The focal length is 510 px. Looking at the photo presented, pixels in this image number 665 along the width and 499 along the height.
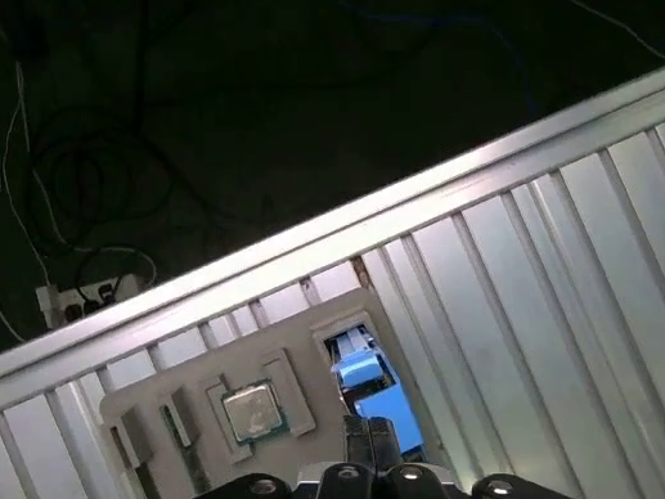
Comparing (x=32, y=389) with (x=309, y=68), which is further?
(x=309, y=68)

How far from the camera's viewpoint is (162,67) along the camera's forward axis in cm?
120.7

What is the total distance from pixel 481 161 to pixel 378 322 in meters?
0.139

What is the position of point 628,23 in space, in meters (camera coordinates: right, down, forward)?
(0.730, -0.557, 1.224)

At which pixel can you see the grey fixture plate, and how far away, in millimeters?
[157,421], 355 millimeters

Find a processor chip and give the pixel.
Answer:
(250, 410)

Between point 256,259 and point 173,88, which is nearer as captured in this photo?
point 256,259

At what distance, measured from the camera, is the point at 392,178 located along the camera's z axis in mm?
1213

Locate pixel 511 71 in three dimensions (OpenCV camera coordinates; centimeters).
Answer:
(43.5, -43.3, 122.0)

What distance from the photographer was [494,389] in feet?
1.203

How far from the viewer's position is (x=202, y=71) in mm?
1207

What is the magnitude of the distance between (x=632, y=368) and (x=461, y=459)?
0.142 meters

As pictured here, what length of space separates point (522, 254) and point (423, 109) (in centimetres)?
91.6

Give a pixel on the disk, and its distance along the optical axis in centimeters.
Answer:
(380, 395), 20.9 centimeters

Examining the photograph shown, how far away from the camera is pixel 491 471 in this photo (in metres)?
0.366

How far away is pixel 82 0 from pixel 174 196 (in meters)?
0.523

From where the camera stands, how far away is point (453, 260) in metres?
0.369

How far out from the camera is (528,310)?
1.208 ft

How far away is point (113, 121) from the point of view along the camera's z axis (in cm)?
121.1

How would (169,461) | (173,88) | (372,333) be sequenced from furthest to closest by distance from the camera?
(173,88)
(169,461)
(372,333)
